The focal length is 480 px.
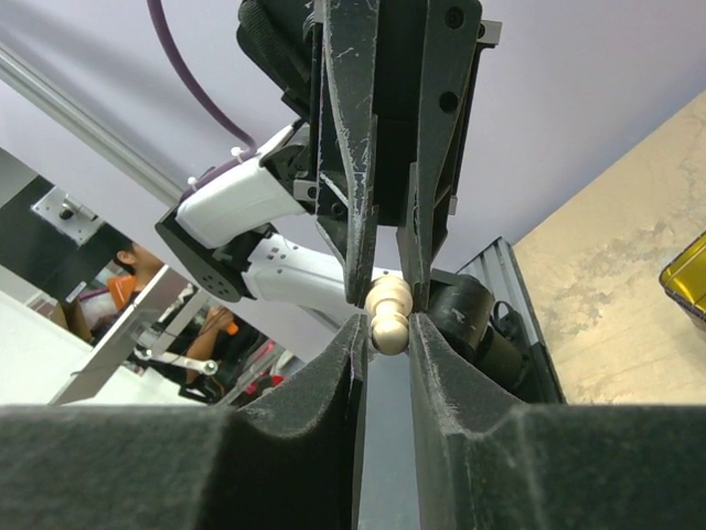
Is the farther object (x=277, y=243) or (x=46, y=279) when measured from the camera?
(x=46, y=279)

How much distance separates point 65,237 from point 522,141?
1003 mm

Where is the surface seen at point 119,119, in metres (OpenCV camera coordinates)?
(-0.338, -0.211, 0.727)

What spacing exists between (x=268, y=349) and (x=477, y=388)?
163.3cm

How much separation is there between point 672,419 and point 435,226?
7.48 inches

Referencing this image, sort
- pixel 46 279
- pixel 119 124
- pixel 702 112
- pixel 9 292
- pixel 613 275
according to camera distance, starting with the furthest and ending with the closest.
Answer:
pixel 9 292 > pixel 46 279 > pixel 119 124 > pixel 702 112 > pixel 613 275

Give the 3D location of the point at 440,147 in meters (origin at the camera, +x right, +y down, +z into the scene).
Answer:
(0.033, -0.044, 0.178)

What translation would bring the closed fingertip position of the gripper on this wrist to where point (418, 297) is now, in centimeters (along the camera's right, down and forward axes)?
(1.1, -0.7, 1.0)

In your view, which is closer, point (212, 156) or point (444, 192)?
point (444, 192)

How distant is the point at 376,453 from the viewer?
2.078 ft

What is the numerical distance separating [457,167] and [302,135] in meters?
0.147

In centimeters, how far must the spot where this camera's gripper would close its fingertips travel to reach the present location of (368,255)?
2.4

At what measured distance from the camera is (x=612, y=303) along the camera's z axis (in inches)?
18.55

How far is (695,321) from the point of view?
36.1 centimetres

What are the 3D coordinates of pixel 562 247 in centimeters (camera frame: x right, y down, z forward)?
(27.4, -2.2, 60.7)

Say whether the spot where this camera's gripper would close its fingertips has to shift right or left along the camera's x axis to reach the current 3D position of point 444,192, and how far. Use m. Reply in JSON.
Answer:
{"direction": "right", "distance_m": 0.030}

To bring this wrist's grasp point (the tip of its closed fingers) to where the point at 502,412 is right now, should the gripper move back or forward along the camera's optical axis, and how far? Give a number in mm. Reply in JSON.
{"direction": "back", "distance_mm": 78}

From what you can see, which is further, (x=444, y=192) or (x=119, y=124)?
(x=119, y=124)

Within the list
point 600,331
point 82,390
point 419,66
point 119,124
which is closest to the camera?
point 419,66

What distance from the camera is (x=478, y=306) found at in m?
0.456

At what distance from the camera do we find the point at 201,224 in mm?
486

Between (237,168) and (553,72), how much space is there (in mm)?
449

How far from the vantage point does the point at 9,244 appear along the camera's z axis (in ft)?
3.577

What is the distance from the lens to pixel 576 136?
0.650 m

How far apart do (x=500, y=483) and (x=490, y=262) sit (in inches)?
28.39

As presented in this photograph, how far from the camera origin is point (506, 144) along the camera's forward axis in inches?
26.44

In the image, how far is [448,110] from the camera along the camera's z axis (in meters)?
0.185
